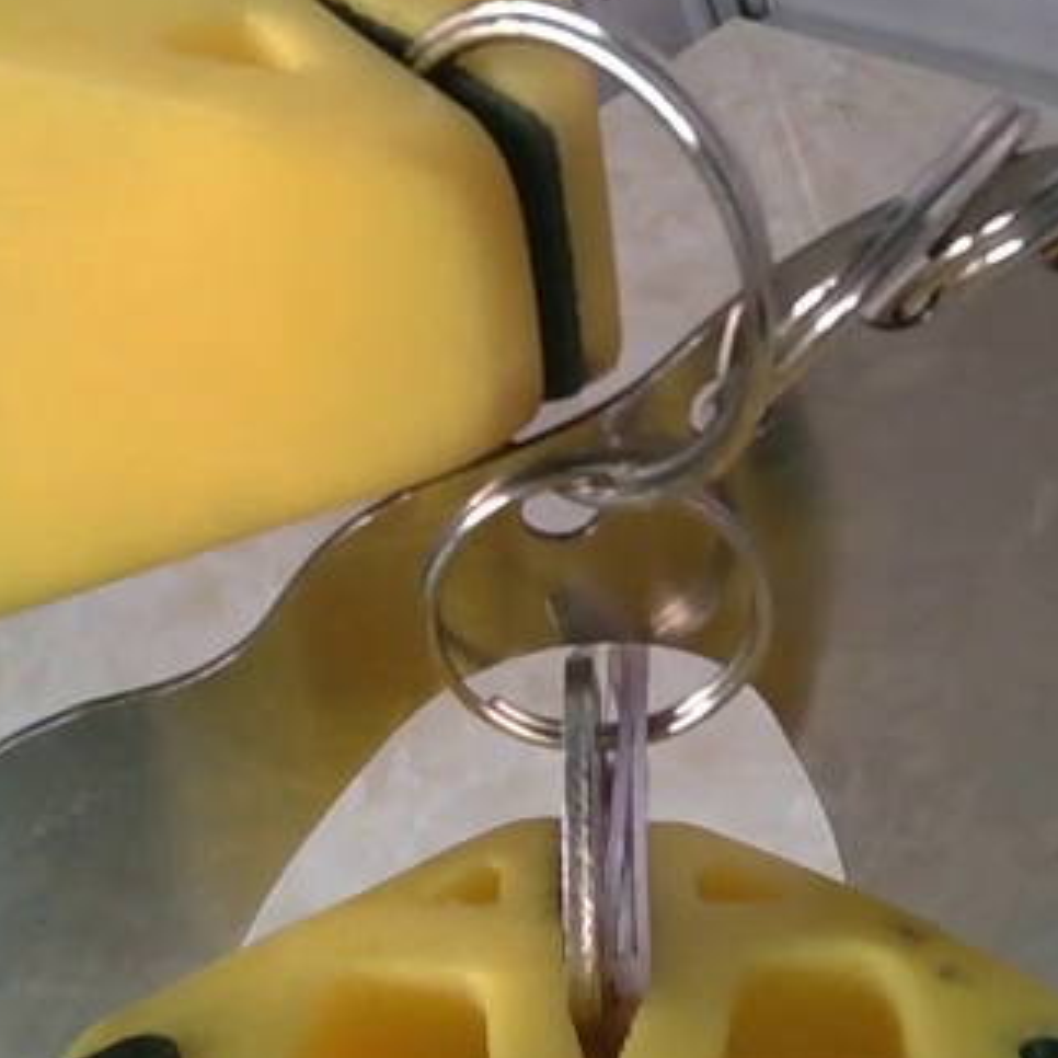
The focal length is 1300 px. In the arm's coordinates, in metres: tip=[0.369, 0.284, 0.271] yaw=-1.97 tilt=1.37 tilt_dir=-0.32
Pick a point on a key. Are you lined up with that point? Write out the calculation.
Key: pixel (622, 849)
Where the gripper would land if lowered vertically: (607, 896)
Gap right in the image ≈ 0.007 m
Gap up in the image ≈ -0.009 m, after correcting for the viewing angle (in raw pixels, the point is above the landing spot)
Image right, in the arm's axes = (cos(yaw), sin(yaw)) = (cos(-1.97), sin(-1.97)) = (-0.389, -0.921)
Image up, in the arm's axes = (-sin(yaw), cos(yaw)) = (0.921, -0.389)
Move = gap right × image right + gap up × image up = 0.007 × (-0.389, -0.921) + (-0.009) × (0.921, -0.389) = (-0.011, -0.003) m
New position = tip + move = (0.369, 0.284) + (-0.011, -0.003) = (0.358, 0.281) m
Distance to move = √((-0.011)² + (-0.003)²) = 0.011 m
Lined up (within 0.02 m)? 0.011 < 0.02, so yes
